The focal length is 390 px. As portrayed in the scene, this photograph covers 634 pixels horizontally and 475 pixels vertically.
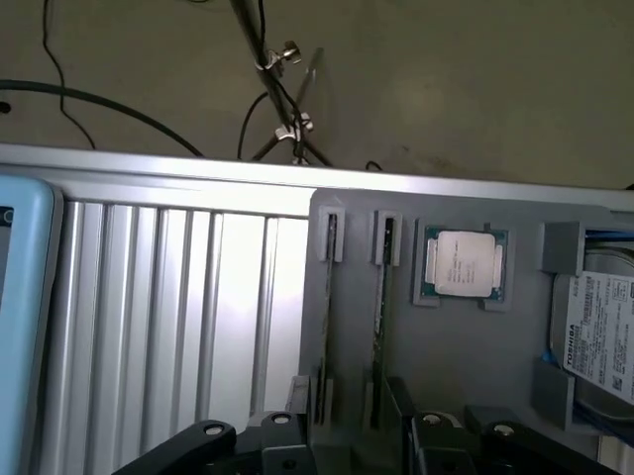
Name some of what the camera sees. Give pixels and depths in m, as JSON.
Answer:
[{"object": "grey holder tray", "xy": [467, 346], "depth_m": 0.267}, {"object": "CPU", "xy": [465, 264], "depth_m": 0.254}, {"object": "hard drive", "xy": [599, 336], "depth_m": 0.212}, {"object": "ram", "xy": [382, 298], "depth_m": 0.254}]

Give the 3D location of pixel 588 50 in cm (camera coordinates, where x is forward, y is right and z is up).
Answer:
(112.6, 79.6, 55.9)

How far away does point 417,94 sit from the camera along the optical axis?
3.708 feet

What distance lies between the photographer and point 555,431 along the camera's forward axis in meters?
0.27

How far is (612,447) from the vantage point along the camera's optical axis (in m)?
0.27

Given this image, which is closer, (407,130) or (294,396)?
(294,396)

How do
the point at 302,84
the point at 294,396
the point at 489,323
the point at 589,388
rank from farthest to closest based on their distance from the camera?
the point at 302,84
the point at 489,323
the point at 589,388
the point at 294,396

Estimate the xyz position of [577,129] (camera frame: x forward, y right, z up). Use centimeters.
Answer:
(112.2, 75.9, 32.9)

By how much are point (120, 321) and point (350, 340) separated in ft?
0.54

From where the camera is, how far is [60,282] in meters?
0.28

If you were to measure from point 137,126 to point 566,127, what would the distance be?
125.5 cm

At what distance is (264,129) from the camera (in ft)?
3.69

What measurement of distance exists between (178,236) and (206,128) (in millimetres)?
942

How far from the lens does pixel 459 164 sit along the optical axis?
1.13 metres

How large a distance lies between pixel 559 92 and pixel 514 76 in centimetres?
13.8

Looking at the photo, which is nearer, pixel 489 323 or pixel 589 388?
pixel 589 388

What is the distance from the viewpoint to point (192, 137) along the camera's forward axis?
3.723 feet

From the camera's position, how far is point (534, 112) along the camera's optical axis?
112.5cm
